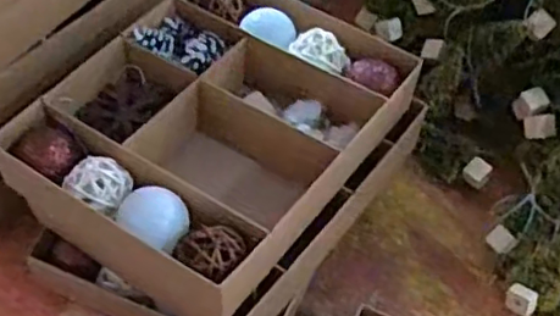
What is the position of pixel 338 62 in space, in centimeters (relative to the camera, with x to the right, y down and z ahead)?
(3.6, -6.0, 47.7)

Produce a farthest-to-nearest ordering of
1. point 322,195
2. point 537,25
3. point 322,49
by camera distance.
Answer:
point 537,25, point 322,49, point 322,195

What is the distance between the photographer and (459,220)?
21.35 inches

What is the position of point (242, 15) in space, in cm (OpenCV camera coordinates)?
(-2.5, -9.4, 49.8)

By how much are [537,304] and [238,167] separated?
0.20 m

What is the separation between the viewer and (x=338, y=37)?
0.48 metres

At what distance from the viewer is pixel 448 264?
521 millimetres

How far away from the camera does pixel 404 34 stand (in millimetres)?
588

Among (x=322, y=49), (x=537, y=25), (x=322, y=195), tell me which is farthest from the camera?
(x=537, y=25)

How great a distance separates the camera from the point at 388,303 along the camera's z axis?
0.50 meters

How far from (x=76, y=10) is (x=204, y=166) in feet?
0.45

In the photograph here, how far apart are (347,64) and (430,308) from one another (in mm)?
170

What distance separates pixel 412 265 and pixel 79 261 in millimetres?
225

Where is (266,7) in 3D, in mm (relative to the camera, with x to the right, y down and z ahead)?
(-9, -99, 501)

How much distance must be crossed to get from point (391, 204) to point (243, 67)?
151 mm

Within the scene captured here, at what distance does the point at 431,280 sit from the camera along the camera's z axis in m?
0.51

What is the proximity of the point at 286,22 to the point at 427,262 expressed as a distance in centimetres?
19.0

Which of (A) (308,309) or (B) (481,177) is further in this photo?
(B) (481,177)

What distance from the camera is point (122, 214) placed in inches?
15.41

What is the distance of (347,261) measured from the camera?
1.690ft

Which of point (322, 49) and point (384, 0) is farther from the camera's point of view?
point (384, 0)

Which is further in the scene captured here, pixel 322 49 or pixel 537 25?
pixel 537 25

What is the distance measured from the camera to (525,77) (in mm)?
564
